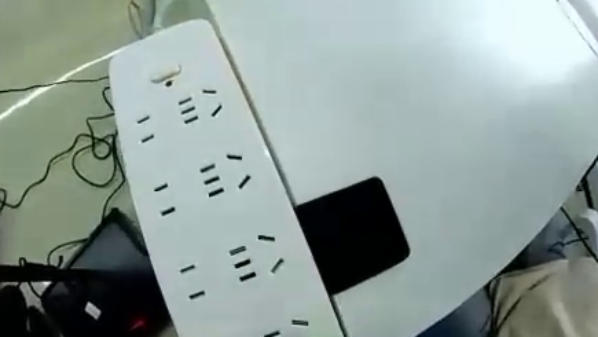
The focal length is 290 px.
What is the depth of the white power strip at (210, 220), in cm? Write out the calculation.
Physical span ≈ 7.2 cm
Edge pixels: (148, 246), (285, 191)
Span in pixels = √((285 − 148)² + (246 − 191)²) = 148 px
Distance from the camera = focal length × physical span ÷ span in pixels = 290 × 7.2 ÷ 148 = 14.1 cm
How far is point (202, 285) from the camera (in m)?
0.128
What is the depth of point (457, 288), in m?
0.146
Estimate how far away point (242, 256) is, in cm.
13.0
